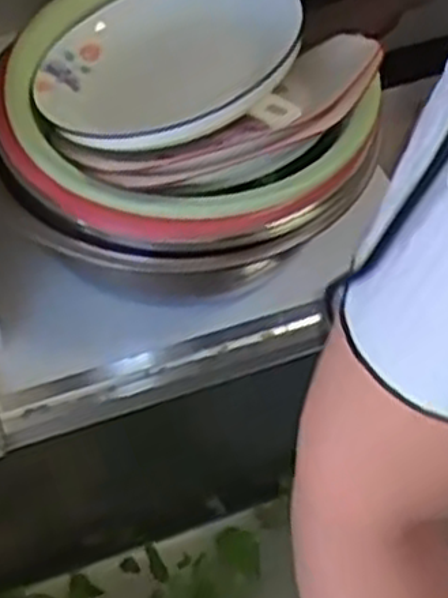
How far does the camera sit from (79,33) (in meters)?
0.66

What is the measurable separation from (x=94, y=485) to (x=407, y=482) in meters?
0.41

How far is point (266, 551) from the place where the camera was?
726 mm

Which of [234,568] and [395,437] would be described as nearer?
[395,437]

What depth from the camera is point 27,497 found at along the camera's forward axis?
733 millimetres

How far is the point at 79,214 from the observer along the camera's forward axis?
57.2 centimetres

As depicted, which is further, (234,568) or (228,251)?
(234,568)

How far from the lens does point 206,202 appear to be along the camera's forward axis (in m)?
0.56

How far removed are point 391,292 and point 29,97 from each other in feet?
1.20

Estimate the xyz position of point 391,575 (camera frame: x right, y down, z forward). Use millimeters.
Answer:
(73, 122, 407)

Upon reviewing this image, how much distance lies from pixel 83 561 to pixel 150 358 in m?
0.21

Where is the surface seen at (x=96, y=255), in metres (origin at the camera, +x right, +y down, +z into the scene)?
(-0.079, -0.026, 0.574)

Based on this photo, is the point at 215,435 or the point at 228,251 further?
the point at 215,435

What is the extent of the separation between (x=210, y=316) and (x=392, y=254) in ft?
1.08

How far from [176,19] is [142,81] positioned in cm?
5.2

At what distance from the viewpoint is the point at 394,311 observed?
34.0 centimetres

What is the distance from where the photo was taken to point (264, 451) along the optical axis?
737 mm

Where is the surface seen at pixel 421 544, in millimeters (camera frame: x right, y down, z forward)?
(88, 109, 413)

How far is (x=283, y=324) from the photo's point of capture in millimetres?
648

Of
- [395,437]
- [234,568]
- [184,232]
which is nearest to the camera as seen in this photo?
[395,437]

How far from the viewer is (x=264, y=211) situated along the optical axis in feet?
1.83

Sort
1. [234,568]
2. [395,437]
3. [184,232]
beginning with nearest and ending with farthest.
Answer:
1. [395,437]
2. [184,232]
3. [234,568]

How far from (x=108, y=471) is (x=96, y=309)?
172 millimetres
